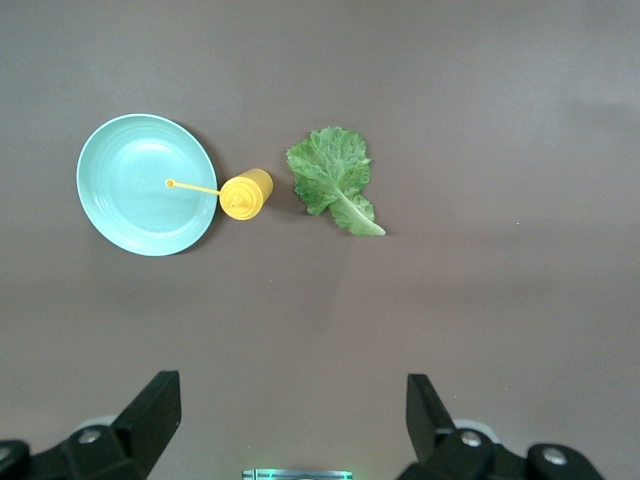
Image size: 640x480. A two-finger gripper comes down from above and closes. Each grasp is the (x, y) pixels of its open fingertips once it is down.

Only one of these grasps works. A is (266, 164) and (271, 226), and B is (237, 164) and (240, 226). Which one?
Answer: B

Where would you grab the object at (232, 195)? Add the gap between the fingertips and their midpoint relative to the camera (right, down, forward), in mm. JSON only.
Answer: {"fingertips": [[227, 170], [260, 221]], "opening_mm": 68, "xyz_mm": [-89, -52, 442]}

